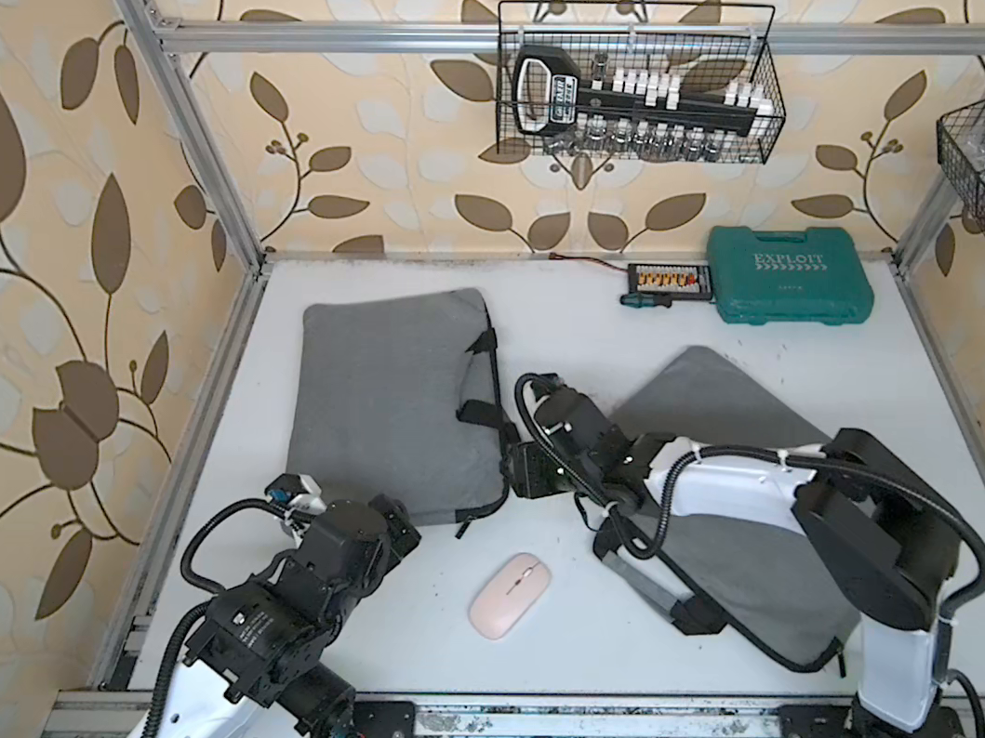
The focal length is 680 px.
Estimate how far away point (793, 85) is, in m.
1.013
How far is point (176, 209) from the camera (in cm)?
104.0
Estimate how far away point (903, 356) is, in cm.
109.9
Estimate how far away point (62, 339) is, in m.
0.793
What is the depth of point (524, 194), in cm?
116.6
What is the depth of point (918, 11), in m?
0.928
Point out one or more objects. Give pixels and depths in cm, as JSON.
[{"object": "green plastic tool case", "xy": [818, 276], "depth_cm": 114.3}, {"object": "black screwdriver bit set", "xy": [649, 284], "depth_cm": 117.3}, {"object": "black socket holder rail", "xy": [549, 98], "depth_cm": 86.8}]
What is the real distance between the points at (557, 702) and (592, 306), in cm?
60.8
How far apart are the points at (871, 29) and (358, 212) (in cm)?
83.9
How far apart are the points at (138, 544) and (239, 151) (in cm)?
60.7
